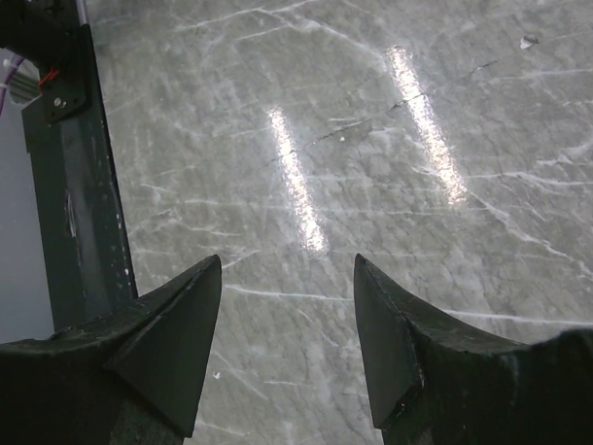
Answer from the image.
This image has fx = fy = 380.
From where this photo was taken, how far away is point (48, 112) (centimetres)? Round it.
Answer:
47 cm
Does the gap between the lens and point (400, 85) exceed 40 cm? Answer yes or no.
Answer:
no
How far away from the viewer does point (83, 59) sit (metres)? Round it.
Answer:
0.47 m
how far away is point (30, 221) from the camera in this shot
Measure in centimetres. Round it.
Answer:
47 cm
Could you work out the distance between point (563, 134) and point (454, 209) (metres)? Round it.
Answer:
0.09 m
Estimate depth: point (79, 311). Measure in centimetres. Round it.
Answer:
42 cm
